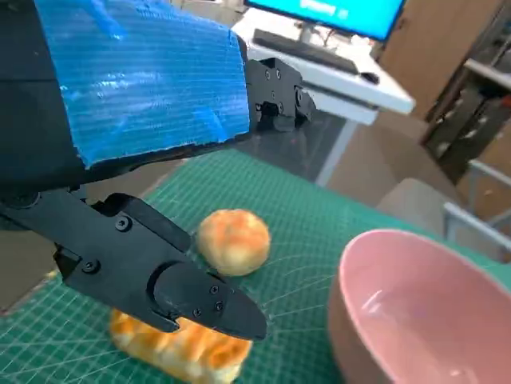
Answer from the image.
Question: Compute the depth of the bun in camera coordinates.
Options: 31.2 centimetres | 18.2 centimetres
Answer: 31.2 centimetres

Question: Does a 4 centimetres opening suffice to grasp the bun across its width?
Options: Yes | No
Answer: No

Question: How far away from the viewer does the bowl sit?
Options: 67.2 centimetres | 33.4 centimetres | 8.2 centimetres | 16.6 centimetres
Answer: 33.4 centimetres

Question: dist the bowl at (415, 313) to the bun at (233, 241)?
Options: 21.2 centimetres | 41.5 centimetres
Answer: 21.2 centimetres

